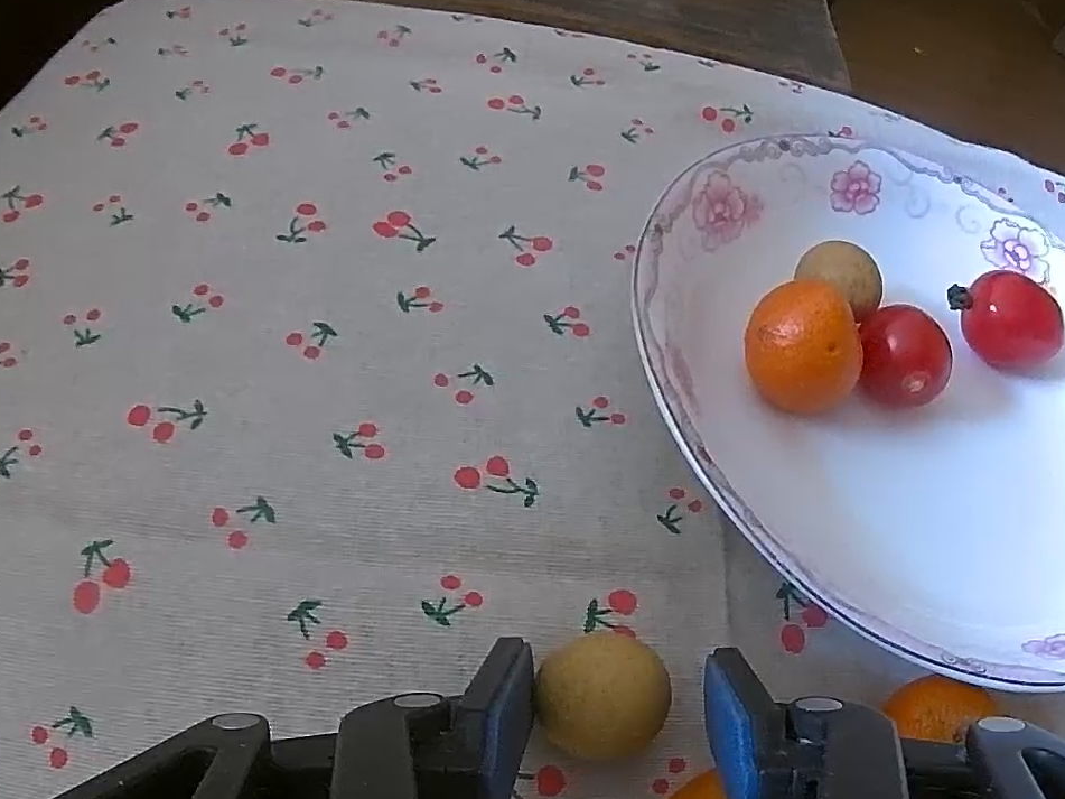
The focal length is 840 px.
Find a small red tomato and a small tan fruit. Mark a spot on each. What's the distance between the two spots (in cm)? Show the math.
Small red tomato: at (905, 371), depth ≈ 21.8 cm
Small tan fruit: at (606, 685), depth ≈ 15.1 cm
Difference across the image ≈ 10.4 cm
Depth difference = 21.8 - 15.1 = 6.7 cm
Total distance = √(difference across the image² + depth difference²) = √(10.4² + 6.7²) = 12.4 cm
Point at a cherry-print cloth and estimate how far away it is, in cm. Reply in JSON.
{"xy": [245, 381], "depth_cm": 19.2}
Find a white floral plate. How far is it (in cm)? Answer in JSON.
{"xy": [1017, 532], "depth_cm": 22.3}
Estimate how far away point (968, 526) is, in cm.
22.0
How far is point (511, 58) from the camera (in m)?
0.29
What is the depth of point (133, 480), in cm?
17.0
